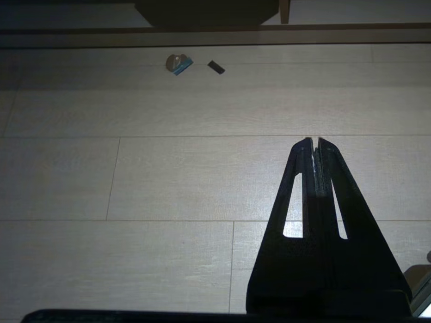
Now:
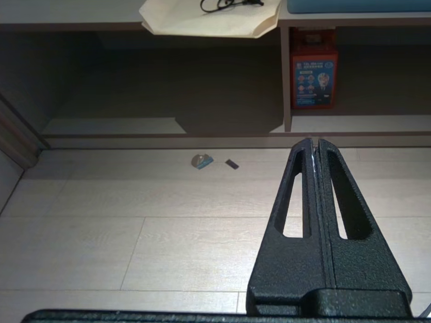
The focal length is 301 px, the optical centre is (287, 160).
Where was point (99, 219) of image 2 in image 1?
[67, 141]
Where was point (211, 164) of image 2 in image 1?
[190, 67]
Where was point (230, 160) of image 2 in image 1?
[214, 62]
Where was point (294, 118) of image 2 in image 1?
[292, 3]
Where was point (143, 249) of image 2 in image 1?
[123, 175]
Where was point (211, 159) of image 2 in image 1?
[189, 61]
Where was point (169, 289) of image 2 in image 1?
[159, 218]
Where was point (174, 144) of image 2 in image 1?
[140, 42]
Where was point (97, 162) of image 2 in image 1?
[49, 67]
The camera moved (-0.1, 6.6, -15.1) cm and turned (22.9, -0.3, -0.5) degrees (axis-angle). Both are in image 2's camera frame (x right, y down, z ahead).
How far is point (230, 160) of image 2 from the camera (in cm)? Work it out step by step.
In image 1: (214, 62)
Lens distortion: small
Without the rotation = (214, 62) rotated by (-22.9, 0.3, 0.5) degrees = (219, 185)
Parallax in y = 185 - 160 = 25 px
Pixels from centre = 185 - 160 = 25 px
Depth = (focal length * move down - pixels from centre * move ahead) / parallax = (301 * 6.6 - 25 * (-15.1)) / 25 = (1986.6 - (-377.5)) / 25 = 2364.1 / 25 = 94.6 cm
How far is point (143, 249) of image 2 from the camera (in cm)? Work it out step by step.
In image 1: (123, 175)
Lens distortion: small
Without the rotation = (123, 175) rotated by (-22.9, 0.3, 0.5) degrees = (107, 303)
Parallax in y = 303 - 249 = 54 px
Pixels from centre = 303 - 160 = 143 px
Depth = (focal length * move down - pixels from centre * move ahead) / parallax = (301 * 6.6 - 143 * (-15.1)) / 54 = (1986.6 - (-2159.3)) / 54 = 4145.9 / 54 = 76.8 cm
